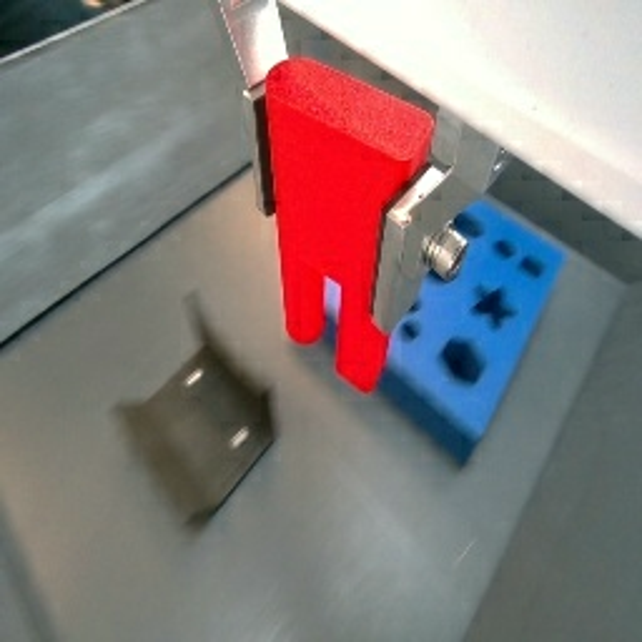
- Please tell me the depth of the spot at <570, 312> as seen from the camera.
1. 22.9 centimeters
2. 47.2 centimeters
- 2. 47.2 centimeters
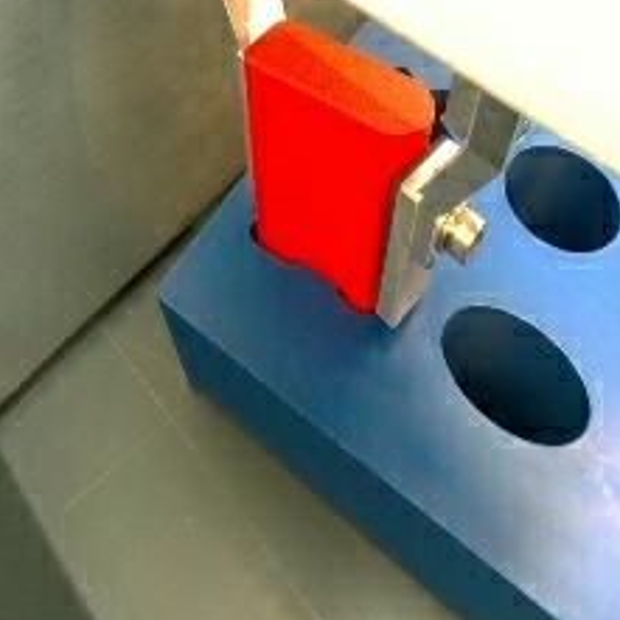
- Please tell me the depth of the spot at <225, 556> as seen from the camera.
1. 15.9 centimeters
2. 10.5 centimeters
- 1. 15.9 centimeters
